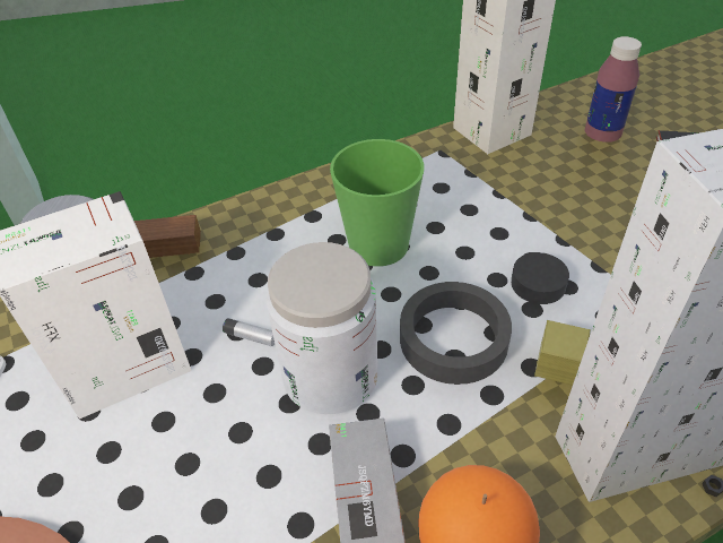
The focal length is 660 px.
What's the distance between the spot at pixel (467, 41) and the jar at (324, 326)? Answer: 16.8 inches.
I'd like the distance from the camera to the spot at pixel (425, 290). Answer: 24.3 inches.
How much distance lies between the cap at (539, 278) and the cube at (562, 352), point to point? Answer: 4.0 inches.
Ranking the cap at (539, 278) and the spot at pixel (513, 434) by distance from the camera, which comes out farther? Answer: The cap at (539, 278).
